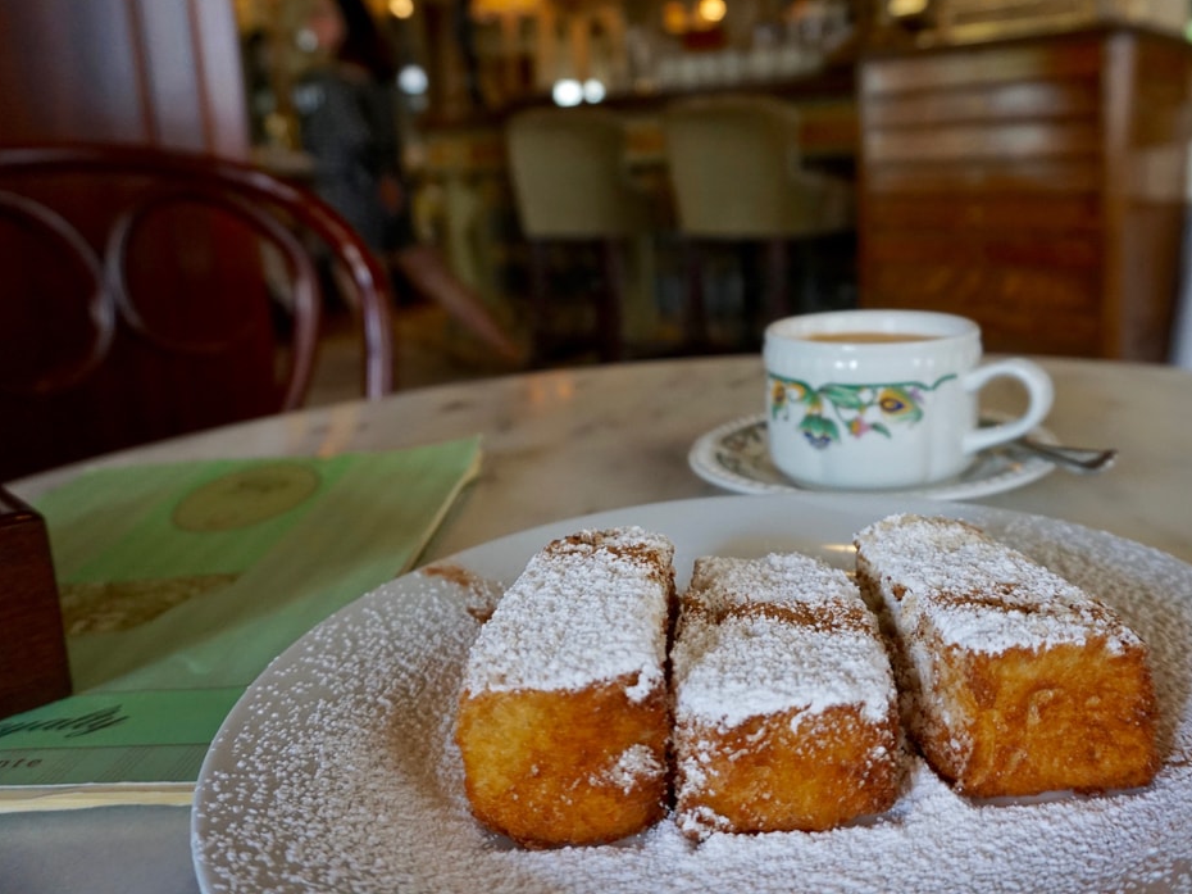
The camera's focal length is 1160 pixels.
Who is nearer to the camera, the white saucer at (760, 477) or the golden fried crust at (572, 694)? When the white saucer at (760, 477) and the golden fried crust at (572, 694) are compared by distance to the camera, the closer is the golden fried crust.
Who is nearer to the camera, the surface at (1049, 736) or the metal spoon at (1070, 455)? When the surface at (1049, 736) and the metal spoon at (1070, 455) are compared by distance to the camera, the closer is the surface at (1049, 736).
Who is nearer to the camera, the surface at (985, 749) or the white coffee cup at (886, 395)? When the surface at (985, 749) and the white coffee cup at (886, 395) are compared by distance to the camera, the closer is the surface at (985, 749).
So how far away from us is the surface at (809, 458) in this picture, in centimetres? In this image, the depth of the surface at (809, 458) is roughly 46.6 centimetres.
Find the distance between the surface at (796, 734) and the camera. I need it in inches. From the lens, the surface at (796, 734) is about 10.4 inches away.
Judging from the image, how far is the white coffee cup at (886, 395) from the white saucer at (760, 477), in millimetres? The estimated distance from the white saucer at (760, 477) to the white coffee cup at (886, 395) is 61 millimetres.
